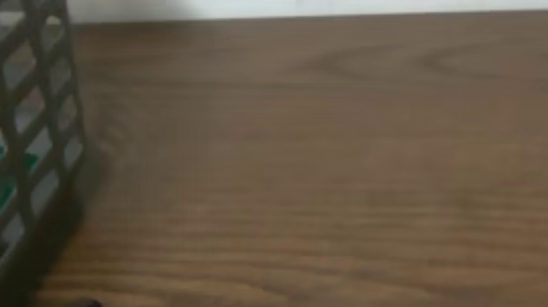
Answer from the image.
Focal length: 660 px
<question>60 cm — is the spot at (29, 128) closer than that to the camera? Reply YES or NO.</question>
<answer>YES</answer>
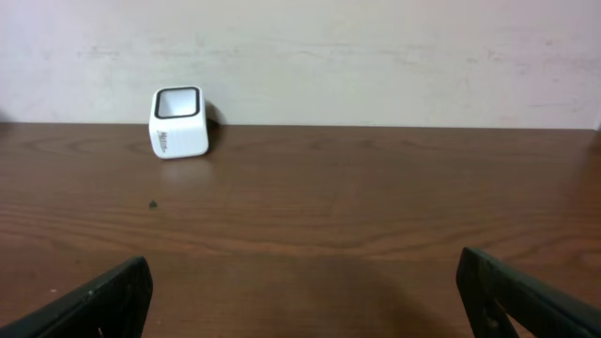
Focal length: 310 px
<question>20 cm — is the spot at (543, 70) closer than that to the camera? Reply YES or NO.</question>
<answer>NO</answer>
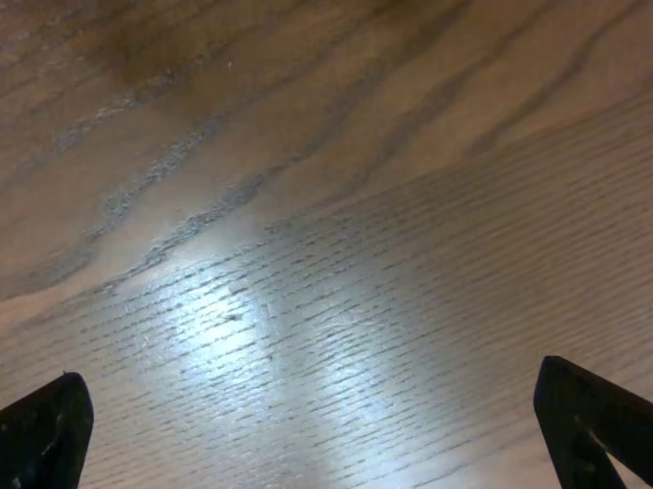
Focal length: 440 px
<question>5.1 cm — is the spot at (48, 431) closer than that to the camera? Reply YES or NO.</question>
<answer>NO</answer>
